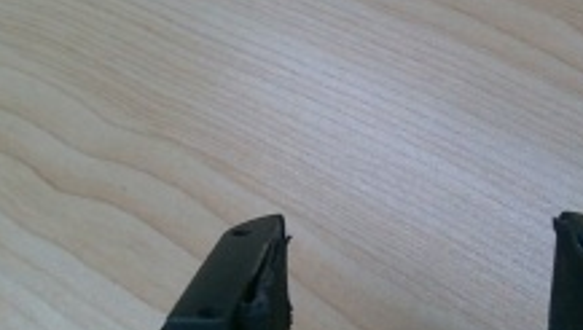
Question: Tell me which of the spot at pixel x=4, y=87 and the spot at pixel x=192, y=242 is more distant from the lens.
Answer: The spot at pixel x=4, y=87

Question: What's the distance from my viewpoint to the spot at pixel x=417, y=9?
Answer: 19.3 cm

Question: the spot at pixel x=116, y=46 or the spot at pixel x=522, y=1 nearer to camera
Answer: The spot at pixel x=522, y=1

